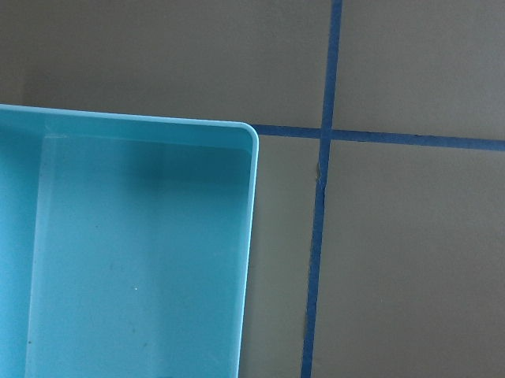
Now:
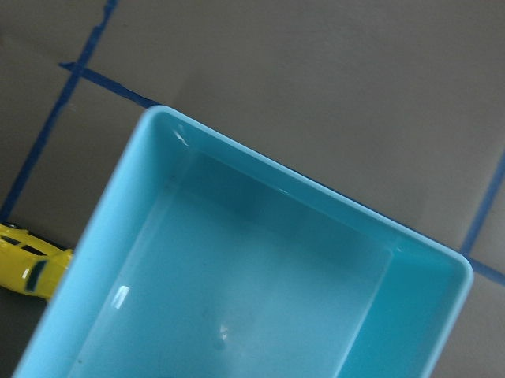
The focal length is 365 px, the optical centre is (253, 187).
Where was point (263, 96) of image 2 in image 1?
[91, 66]
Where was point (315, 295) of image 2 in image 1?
[198, 216]
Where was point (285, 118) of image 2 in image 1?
[116, 77]
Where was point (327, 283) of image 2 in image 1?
[204, 202]
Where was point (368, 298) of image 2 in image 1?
[244, 201]
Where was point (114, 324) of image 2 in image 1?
[45, 302]
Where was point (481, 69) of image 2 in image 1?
out of view
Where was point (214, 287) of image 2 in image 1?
[111, 242]
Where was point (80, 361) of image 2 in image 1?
[30, 342]
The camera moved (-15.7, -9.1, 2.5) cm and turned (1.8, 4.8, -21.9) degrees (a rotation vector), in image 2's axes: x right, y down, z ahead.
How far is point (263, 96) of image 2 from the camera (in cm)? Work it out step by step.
In image 1: (91, 66)
Lens distortion: small
With the camera's turn undone = (91, 66) rotated by (-1.8, -4.8, 21.9) degrees = (113, 16)
Parallax in x = 113 - 263 = -150 px
Pixels from centre = 113 - 253 = -140 px
Depth = (focal length * move right - pixels from centre * move ahead) / parallax = (365 * (-15.7) - (-140) * 2.5) / (-150) = (-5730.5 - (-350)) / (-150) = -5380.5 / (-150) = 35.9 cm
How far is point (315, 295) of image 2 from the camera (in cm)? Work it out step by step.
In image 1: (198, 216)
Lens distortion: small
With the camera's turn undone = (198, 216) rotated by (-1.8, -4.8, 21.9) degrees = (158, 199)
Parallax in x = 158 - 315 = -157 px
Pixels from centre = 158 - 253 = -95 px
Depth = (focal length * move right - pixels from centre * move ahead) / parallax = (365 * (-15.7) - (-95) * 2.5) / (-157) = (-5730.5 - (-237.5)) / (-157) = -5493 / (-157) = 35.0 cm
